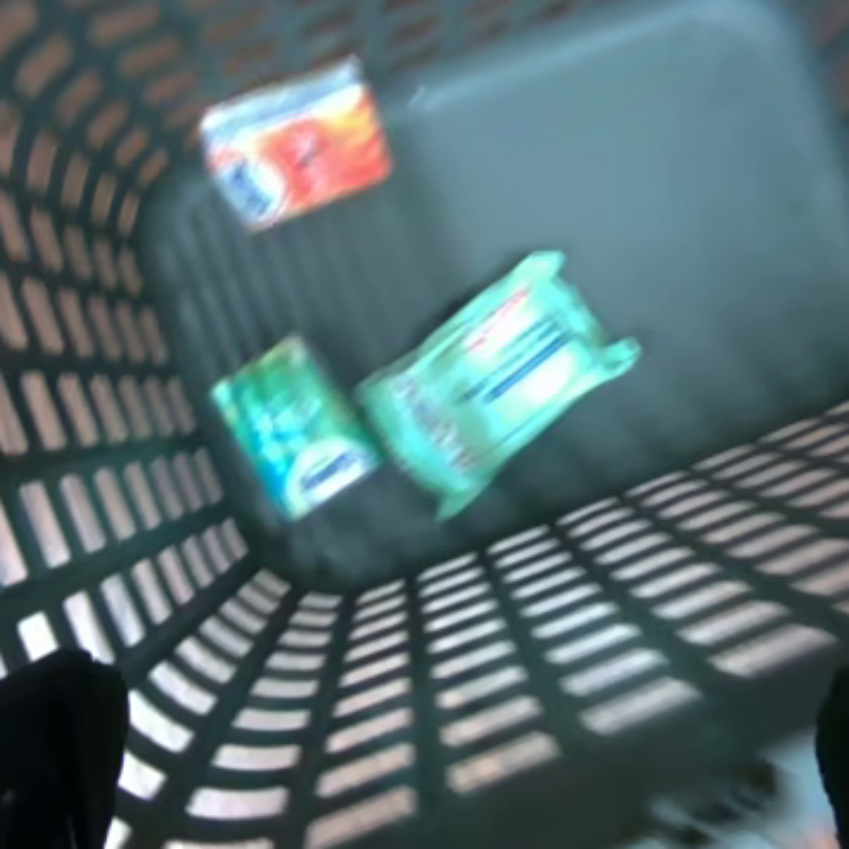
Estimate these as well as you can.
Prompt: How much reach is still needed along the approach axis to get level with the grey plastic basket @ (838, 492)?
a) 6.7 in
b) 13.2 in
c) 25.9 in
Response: a

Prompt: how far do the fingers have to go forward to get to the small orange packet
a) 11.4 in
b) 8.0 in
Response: a

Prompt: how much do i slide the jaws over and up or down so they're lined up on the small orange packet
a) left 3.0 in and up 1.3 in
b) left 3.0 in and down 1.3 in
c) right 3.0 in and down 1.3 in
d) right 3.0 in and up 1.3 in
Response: a

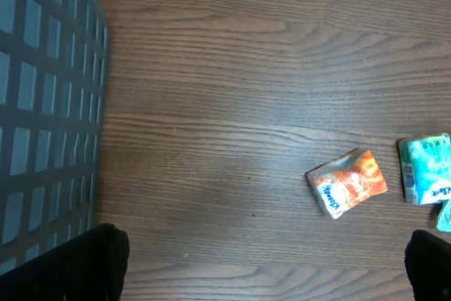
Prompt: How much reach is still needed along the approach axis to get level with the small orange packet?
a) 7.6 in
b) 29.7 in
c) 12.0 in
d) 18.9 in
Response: a

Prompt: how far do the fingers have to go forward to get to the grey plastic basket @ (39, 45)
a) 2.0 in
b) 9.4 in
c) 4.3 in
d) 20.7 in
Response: c

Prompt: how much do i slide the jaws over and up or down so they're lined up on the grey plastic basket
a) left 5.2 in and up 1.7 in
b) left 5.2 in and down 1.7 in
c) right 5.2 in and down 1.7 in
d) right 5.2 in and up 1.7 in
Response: a

